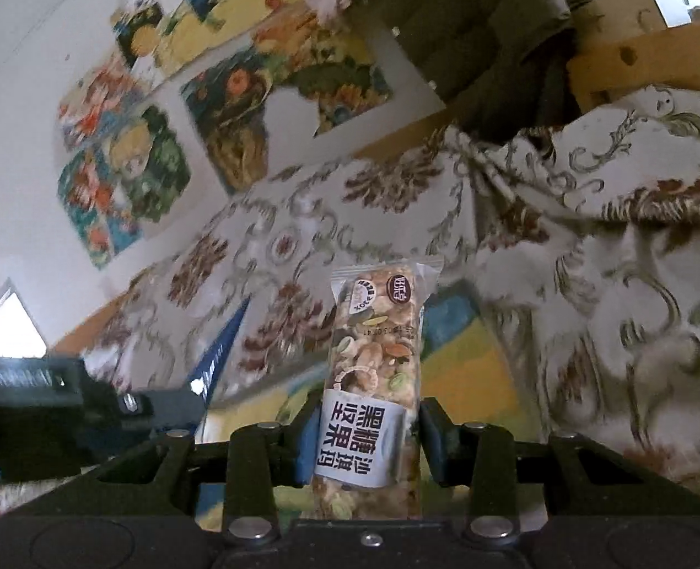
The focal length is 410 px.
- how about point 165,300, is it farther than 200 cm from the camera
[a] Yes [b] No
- [b]
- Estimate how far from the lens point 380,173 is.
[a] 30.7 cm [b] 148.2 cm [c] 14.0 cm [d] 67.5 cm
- [d]
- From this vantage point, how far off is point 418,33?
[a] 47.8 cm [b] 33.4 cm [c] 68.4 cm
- [c]
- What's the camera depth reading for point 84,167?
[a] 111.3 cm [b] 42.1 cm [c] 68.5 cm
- [a]
